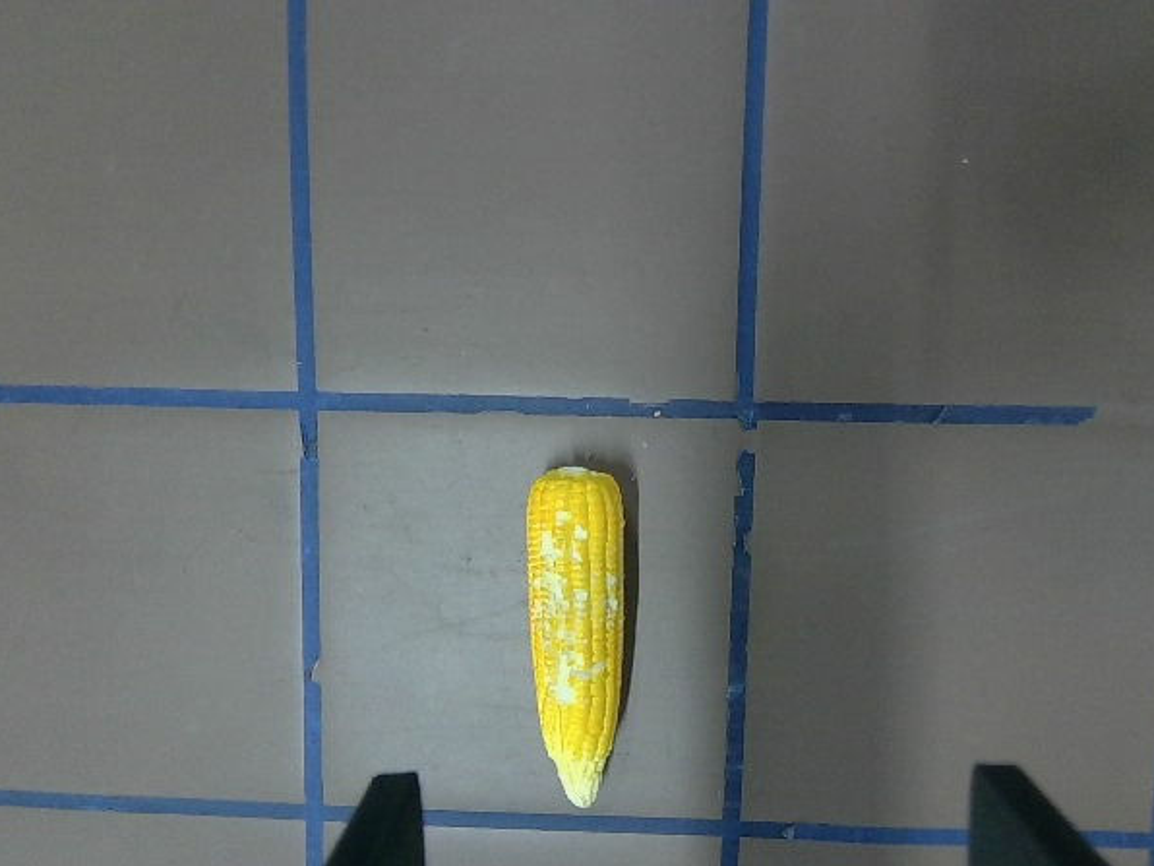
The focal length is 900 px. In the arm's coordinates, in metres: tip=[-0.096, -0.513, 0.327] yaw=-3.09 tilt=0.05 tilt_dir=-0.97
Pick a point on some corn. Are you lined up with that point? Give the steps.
Corn: at (572, 502)
Going straight down, the gripper lands at: (661, 517)
Error right in the image ≈ -0.050 m
Error up in the image ≈ 0.015 m
Image right, in the arm's axes = (cos(yaw), sin(yaw)) = (cos(-3.09), sin(-3.09)) = (-0.999, -0.052)
Image up, in the arm's axes = (-sin(yaw), cos(yaw)) = (0.052, -0.999)
Move = error right × image right + error up × image up = -0.050 × (-0.999, -0.052) + 0.015 × (0.052, -0.999) = (0.051, -0.012) m
Goal = tip + move = (-0.096, -0.513) + (0.051, -0.012) = (-0.045, -0.525) m
Length of the move = √(0.051² + (-0.012)²) = 0.052 m
Lined up (within 0.02 m)? 0.052 ≥ 0.02, so no
